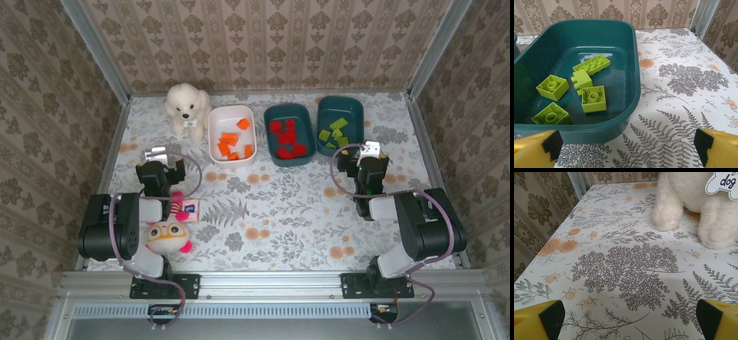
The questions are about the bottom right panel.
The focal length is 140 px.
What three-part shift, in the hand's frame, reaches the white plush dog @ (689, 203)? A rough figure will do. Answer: 9 centimeters to the right, 5 centimeters up and 14 centimeters forward
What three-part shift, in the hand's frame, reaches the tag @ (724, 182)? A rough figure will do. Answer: 10 centimeters to the right, 8 centimeters up and 10 centimeters forward
